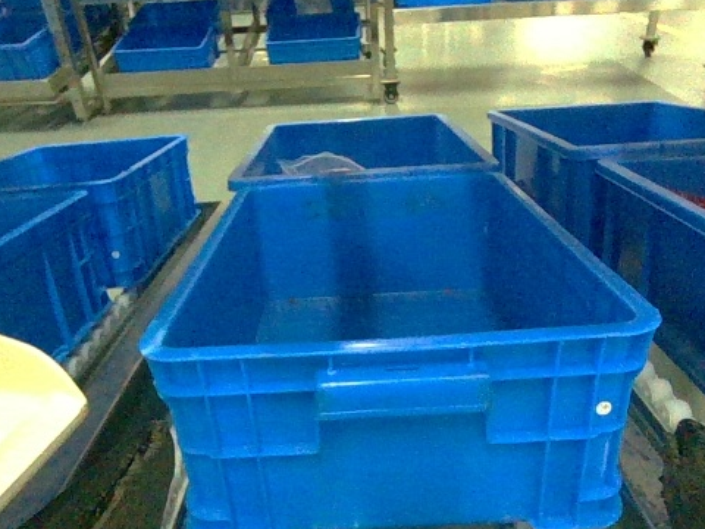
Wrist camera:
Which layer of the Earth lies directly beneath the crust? The mantle
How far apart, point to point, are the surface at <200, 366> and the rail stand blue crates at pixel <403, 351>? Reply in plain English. About 120 mm, straight-line.
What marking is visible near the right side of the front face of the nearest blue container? A small white round spot
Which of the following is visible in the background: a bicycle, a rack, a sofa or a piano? Rack
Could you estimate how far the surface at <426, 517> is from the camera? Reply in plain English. Close to 403 mm.
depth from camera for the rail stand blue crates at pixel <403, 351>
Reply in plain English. Estimated at 341 mm.
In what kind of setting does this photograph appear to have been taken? An indoor industrial or warehouse-like area
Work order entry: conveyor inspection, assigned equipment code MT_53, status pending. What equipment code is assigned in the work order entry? The assigned equipment code is MT_53.
